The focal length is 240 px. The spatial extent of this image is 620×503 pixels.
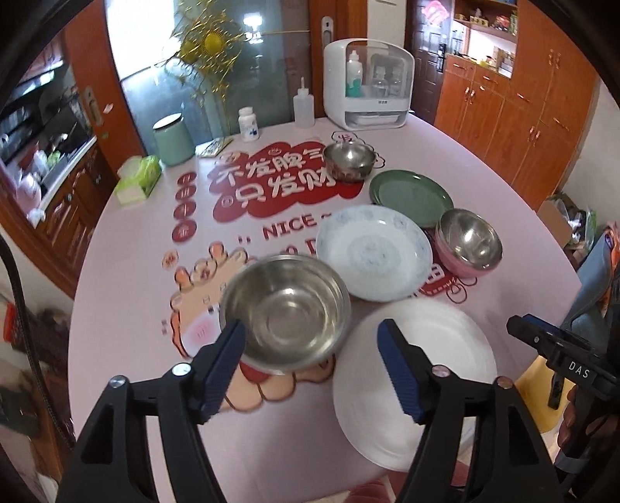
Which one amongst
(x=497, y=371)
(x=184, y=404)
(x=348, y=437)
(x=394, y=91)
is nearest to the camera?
(x=184, y=404)

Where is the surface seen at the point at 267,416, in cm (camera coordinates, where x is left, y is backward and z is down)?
(4.9, -23.7, 18.3)

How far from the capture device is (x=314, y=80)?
617 millimetres

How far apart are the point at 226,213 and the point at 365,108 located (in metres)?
0.49

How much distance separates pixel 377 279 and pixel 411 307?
2.55 inches

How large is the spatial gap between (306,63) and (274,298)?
29.20 inches

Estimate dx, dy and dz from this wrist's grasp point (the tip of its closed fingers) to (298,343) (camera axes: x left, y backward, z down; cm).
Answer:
(1.2, -16.0, 6.8)

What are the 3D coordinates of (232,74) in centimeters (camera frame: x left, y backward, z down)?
(23.3, -53.3, -57.7)

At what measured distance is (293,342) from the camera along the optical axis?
0.29m

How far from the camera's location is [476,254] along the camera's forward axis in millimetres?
320

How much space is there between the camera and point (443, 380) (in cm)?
6.6

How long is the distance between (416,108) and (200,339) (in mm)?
3505

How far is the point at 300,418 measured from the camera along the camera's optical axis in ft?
0.78

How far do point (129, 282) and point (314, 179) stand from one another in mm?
431

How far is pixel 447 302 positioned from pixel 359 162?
330 millimetres

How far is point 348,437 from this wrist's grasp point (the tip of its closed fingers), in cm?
17.9

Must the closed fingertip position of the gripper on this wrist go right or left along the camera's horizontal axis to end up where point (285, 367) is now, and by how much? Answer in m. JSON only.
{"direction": "left", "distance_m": 0.024}

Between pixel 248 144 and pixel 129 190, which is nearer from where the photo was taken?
pixel 129 190

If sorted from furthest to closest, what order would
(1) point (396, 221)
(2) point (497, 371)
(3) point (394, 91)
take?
(3) point (394, 91), (1) point (396, 221), (2) point (497, 371)

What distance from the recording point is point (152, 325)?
30.5 cm

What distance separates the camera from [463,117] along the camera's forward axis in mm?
1508

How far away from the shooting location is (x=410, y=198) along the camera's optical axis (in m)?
0.44

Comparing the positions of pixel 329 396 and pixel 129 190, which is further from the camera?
pixel 129 190

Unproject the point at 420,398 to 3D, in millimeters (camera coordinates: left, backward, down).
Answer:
(-38, -64, 46)

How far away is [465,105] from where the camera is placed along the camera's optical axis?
142.1 cm

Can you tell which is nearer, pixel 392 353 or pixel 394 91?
pixel 392 353

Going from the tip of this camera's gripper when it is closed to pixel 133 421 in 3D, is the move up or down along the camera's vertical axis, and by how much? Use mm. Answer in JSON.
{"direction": "down", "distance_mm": 19}
